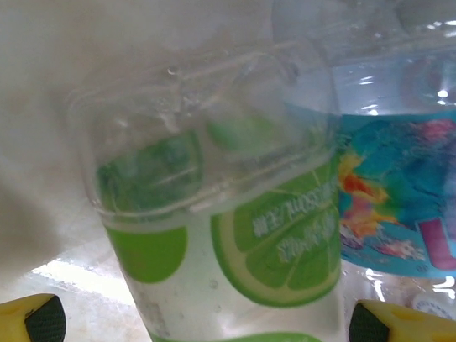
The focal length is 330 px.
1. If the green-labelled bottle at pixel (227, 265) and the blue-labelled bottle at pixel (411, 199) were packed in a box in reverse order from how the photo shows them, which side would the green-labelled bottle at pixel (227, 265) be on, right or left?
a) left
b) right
b
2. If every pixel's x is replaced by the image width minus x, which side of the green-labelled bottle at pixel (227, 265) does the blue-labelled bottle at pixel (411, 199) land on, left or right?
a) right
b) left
b
